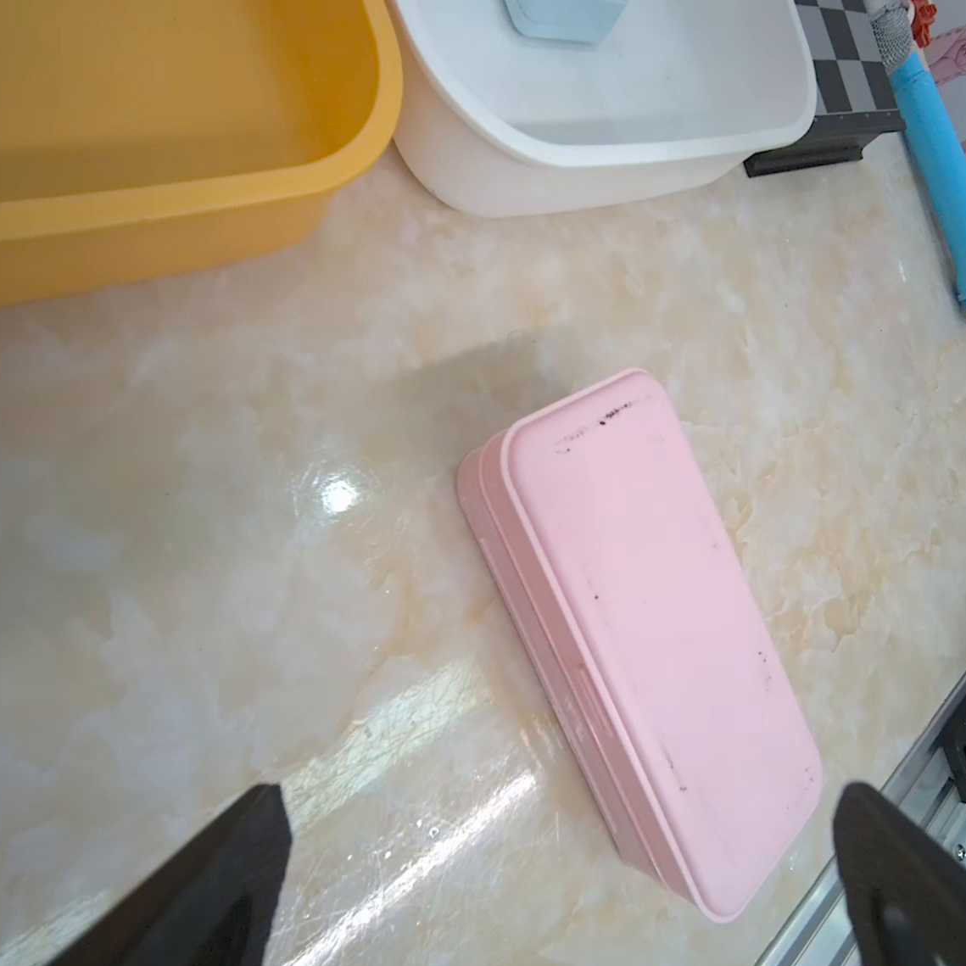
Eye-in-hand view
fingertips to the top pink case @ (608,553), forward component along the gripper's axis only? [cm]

11.9 cm

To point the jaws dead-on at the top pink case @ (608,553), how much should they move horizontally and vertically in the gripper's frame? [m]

0.016 m right, then 0.026 m down

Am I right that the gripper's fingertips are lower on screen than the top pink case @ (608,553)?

yes

